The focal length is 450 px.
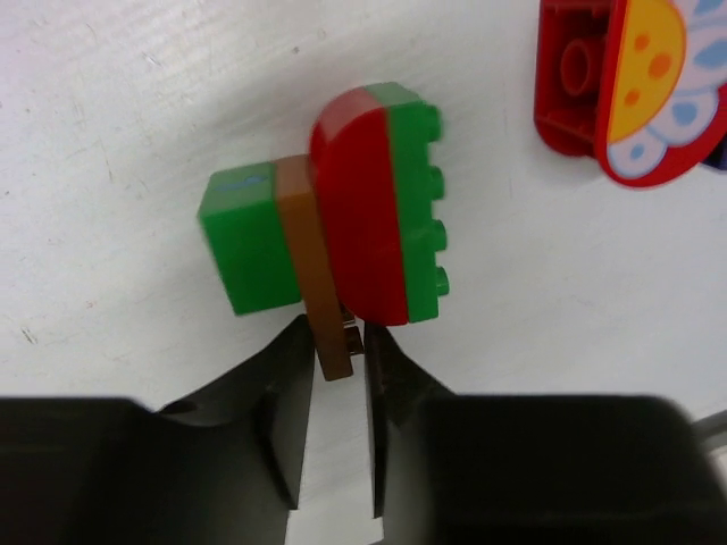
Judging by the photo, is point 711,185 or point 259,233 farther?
point 711,185

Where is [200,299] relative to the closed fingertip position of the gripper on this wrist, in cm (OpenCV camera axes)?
(-4.9, -0.9, 0.6)

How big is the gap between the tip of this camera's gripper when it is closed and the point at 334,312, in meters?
0.021

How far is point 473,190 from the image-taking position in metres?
0.149

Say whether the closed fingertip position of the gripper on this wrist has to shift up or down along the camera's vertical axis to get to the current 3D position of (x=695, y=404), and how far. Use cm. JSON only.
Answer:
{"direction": "down", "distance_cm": 5.1}

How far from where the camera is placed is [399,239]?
0.120 meters

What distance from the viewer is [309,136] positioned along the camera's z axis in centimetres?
13.3

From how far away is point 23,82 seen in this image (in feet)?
0.377

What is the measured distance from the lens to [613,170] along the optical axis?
117mm

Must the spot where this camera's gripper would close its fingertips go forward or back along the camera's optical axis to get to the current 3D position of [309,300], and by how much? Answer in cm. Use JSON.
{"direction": "back", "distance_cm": 2.3}

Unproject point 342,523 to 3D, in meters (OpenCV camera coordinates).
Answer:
(-0.007, 0.135, 0.241)

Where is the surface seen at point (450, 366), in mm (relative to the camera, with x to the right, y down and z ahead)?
(41, 38, 190)

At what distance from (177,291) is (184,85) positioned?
67mm

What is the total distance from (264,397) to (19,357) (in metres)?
0.127

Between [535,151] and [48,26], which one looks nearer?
[48,26]

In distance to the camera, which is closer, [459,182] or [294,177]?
[294,177]

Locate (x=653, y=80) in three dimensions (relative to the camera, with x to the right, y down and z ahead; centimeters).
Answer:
(7.2, -4.7, 10.6)

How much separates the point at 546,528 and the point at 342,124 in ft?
0.310

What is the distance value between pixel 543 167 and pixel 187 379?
15.2 centimetres

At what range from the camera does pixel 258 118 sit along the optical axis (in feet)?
0.420

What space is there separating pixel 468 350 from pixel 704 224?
10.3 cm

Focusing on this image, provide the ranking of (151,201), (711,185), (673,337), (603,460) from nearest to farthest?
(603,460) → (151,201) → (711,185) → (673,337)

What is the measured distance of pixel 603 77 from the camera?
0.345ft

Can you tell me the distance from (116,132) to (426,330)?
0.126 metres

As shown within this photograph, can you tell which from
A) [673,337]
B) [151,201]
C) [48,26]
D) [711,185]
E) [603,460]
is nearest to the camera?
[603,460]

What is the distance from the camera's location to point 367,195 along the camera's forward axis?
0.370ft

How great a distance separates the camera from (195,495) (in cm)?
5.6
